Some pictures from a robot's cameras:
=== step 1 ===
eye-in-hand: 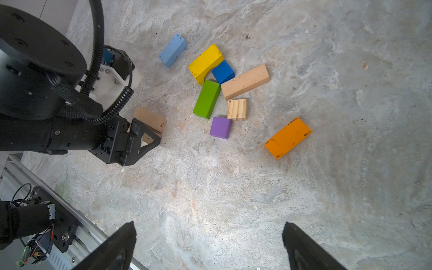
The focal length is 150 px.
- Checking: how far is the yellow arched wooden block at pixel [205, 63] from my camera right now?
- 26.2 cm
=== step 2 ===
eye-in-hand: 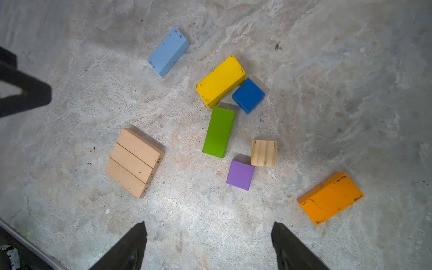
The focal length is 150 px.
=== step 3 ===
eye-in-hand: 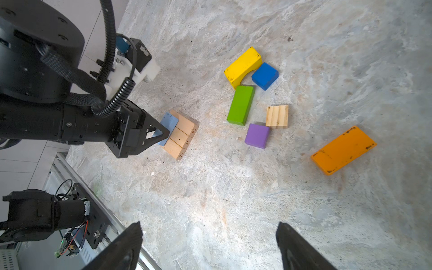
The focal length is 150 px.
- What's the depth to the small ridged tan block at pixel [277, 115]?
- 22.3 cm
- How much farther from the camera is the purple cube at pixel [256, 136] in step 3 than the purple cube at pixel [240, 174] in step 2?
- 3.8 cm
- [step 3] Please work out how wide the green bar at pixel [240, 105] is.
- 3.2 cm
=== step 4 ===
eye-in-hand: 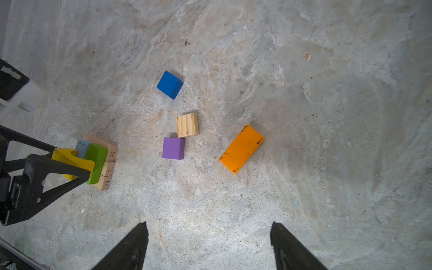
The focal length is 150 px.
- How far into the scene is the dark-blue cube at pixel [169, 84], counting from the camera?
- 23.5 cm
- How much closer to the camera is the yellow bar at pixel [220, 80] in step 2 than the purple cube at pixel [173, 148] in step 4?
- 4.1 cm
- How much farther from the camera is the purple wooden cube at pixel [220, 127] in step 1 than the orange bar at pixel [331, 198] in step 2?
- 8.2 cm
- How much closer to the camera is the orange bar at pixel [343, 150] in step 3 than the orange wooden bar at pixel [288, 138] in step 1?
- 3.5 cm
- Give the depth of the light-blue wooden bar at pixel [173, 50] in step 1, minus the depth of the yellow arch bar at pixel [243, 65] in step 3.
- 6.0 cm
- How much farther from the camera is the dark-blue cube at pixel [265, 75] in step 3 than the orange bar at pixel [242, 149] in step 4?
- 4.5 cm
